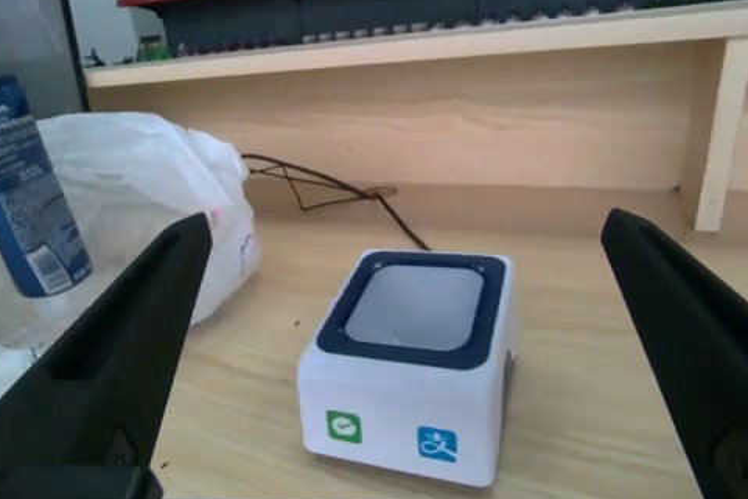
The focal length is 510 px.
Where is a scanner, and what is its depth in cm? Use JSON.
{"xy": [412, 364], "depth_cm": 23.3}
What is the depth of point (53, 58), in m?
0.606
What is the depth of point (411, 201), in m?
0.578
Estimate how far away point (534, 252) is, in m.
0.435
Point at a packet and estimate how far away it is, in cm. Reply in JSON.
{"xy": [11, 179], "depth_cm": 37.4}
